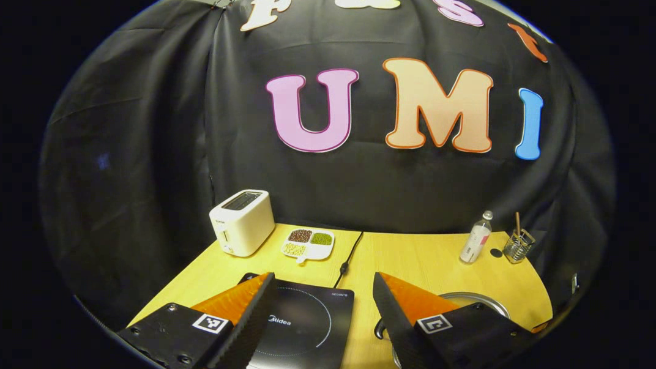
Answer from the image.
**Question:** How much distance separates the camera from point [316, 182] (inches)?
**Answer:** Point [316, 182] sits about 25.5 inches away.

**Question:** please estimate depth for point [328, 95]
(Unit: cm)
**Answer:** It's roughly 54.2 centimeters from the lens.

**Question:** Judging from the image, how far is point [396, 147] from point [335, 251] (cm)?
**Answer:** It comes to 39.5 centimeters.

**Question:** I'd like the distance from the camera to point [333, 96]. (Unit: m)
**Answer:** About 0.538 meters.

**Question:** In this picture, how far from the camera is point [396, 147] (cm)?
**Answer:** The camera is 53.3 centimeters from point [396, 147].

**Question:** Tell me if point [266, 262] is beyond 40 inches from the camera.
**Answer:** no

